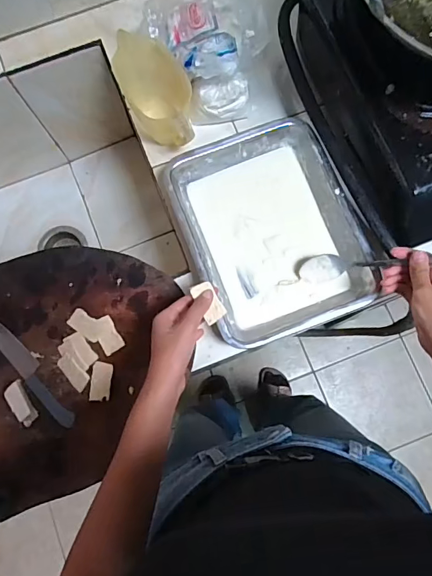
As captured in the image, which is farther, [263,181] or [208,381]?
[208,381]

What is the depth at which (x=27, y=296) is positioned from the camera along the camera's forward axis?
22.34 inches

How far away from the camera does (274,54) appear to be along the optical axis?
25.40 inches

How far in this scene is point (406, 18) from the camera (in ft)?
1.569

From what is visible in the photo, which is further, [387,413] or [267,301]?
[387,413]

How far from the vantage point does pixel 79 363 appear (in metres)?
0.534

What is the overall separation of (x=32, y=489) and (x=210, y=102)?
1.811 ft

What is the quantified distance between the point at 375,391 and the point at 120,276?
3.323 feet

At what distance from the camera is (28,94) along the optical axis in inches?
28.27

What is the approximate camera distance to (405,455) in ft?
4.235

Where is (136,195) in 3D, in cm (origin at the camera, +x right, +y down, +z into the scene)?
(-16.8, -19.4, 89.6)

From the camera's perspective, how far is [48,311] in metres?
0.563

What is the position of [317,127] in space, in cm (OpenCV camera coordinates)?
(13.9, -21.9, 58.0)

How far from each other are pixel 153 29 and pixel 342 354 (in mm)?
1047

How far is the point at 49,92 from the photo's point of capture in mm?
733

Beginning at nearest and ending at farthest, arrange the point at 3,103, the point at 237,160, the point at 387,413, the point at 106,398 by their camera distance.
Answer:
the point at 106,398 → the point at 237,160 → the point at 3,103 → the point at 387,413

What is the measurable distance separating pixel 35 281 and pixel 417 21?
1.831 ft

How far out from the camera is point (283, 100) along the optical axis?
2.111ft

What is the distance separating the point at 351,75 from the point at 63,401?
1.794 ft

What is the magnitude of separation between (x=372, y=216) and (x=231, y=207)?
189 mm

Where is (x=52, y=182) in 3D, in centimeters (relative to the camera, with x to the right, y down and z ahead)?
(-35.7, -23.1, 93.0)

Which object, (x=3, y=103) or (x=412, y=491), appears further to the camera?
(x=3, y=103)

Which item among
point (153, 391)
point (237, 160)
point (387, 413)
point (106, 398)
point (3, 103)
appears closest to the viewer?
point (153, 391)
